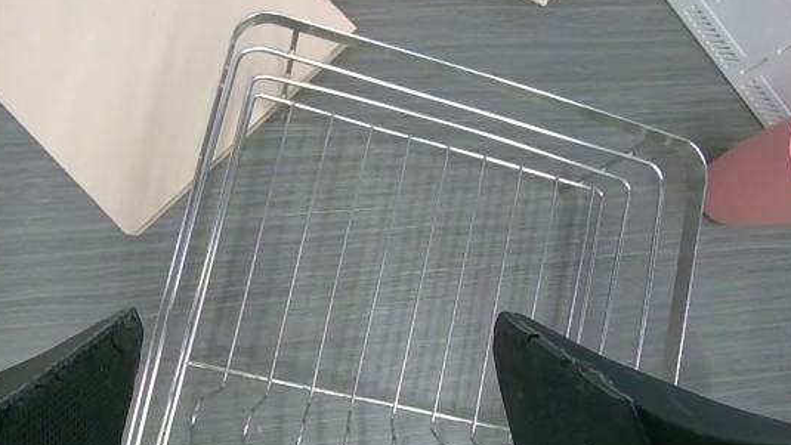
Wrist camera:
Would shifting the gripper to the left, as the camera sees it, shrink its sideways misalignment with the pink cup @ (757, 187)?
No
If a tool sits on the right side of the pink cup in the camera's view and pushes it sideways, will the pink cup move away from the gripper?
No
